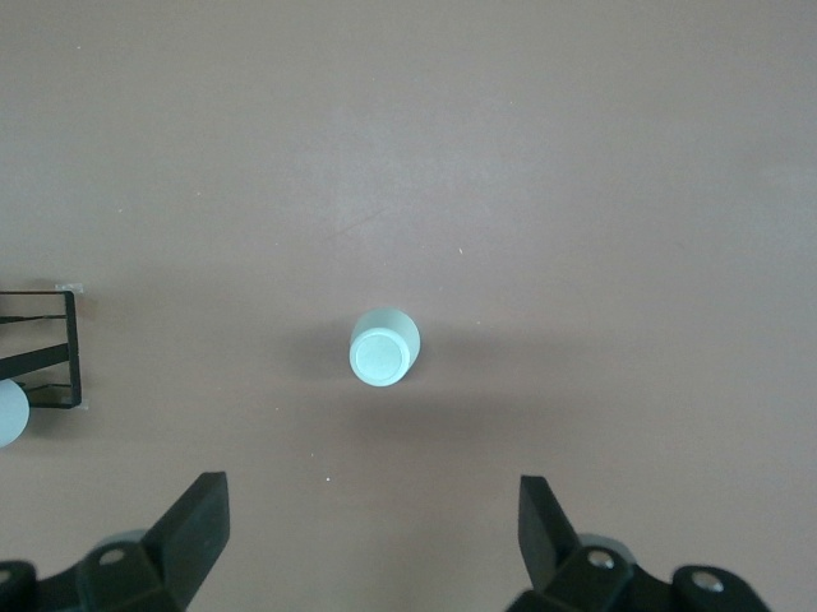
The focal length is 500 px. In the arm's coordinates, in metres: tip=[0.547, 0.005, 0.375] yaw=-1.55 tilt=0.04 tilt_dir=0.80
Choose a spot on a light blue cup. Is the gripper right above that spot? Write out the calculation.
Light blue cup: at (384, 351)
Where the gripper would land: (405, 343)
Gap right in the picture: about -0.019 m
Gap up in the picture: about -0.007 m
Picture right, in the arm's axes = (cos(yaw), sin(yaw)) = (cos(-1.55), sin(-1.55)) = (0.021, -1.000)
Picture up, in the arm's axes = (-sin(yaw), cos(yaw)) = (1.000, 0.021)
Move = gap right * picture right + gap up * picture up = -0.019 * (0.021, -1.000) + (-0.007) * (1.000, 0.021) = (-0.007, 0.019) m
Goal = tip + move = (0.547, 0.005) + (-0.007, 0.019) = (0.540, 0.024) m
Distance to move = sqrt((-0.007)^2 + 0.019^2) = 0.02025 m
Lined up (within 0.02 m)? 0.02025 >= 0.02, so no
